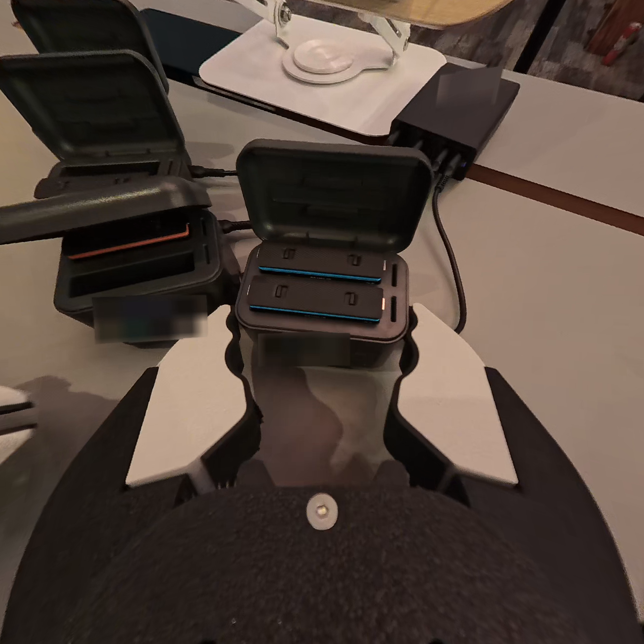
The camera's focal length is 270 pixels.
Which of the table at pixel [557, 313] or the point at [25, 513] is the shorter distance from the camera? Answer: The point at [25, 513] is nearer.
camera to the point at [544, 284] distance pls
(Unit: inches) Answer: 7.0 in, roughly.
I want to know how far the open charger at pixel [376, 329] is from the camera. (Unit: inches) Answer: Its depth is about 4.4 in.
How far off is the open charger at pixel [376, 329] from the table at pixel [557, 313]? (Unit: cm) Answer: roughly 13.8 cm
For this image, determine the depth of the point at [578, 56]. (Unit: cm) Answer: Depth: 155.7 cm.
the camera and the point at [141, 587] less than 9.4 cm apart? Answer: Yep
